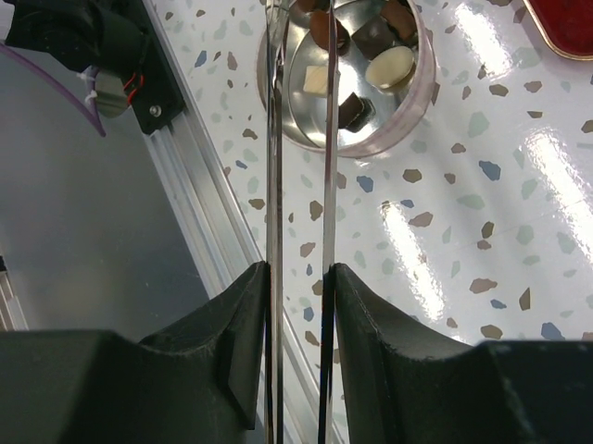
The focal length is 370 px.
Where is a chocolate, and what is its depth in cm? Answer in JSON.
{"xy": [389, 67], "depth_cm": 28.9}
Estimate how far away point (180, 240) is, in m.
0.442
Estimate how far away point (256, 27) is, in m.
0.370
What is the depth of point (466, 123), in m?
0.291
